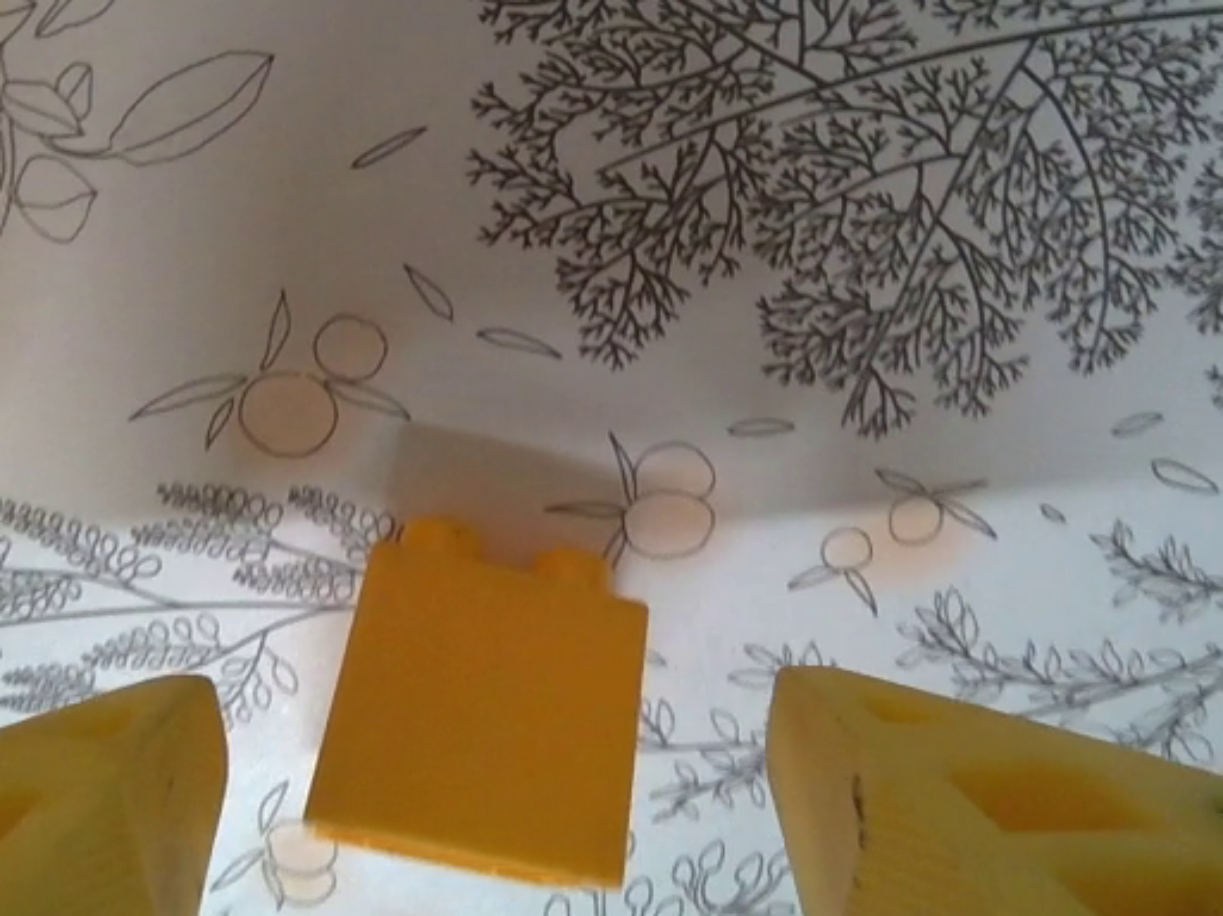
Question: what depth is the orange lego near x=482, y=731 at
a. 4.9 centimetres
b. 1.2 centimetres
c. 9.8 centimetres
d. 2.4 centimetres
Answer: c

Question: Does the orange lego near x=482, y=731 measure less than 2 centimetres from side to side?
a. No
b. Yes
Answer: a

